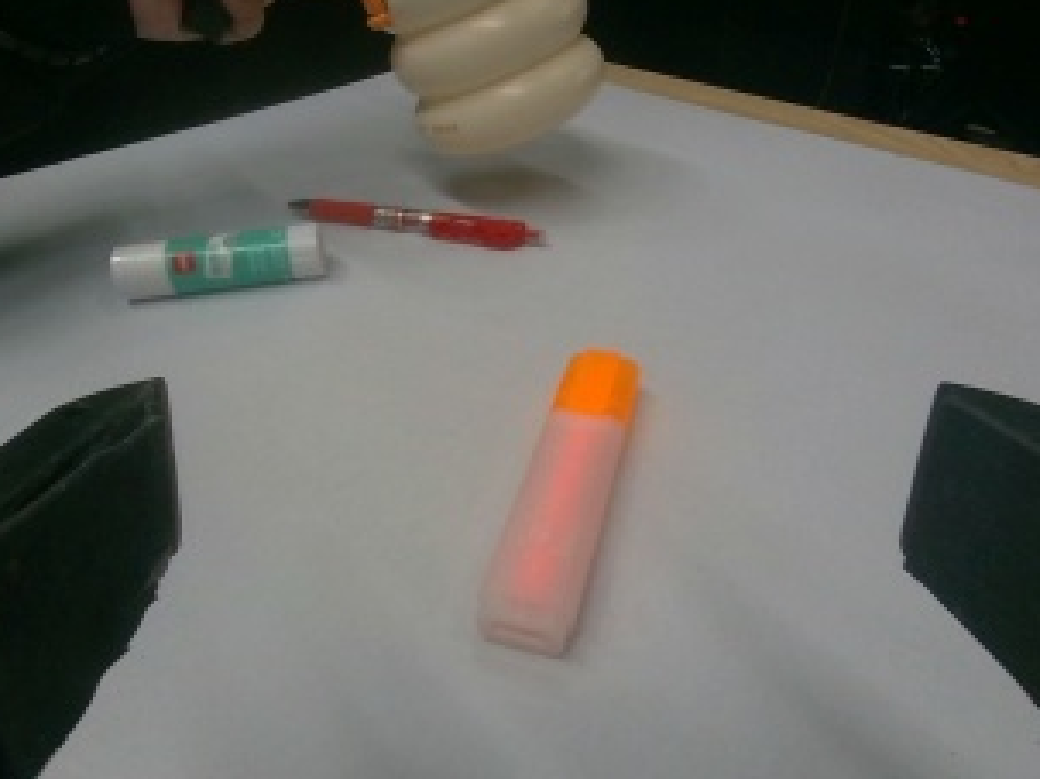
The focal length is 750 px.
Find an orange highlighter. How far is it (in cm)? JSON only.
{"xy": [537, 581], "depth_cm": 19.3}
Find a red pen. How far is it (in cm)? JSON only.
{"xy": [485, 231], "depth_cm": 37.0}
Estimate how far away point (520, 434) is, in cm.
26.1
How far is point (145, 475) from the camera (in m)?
0.081
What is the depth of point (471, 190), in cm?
43.1
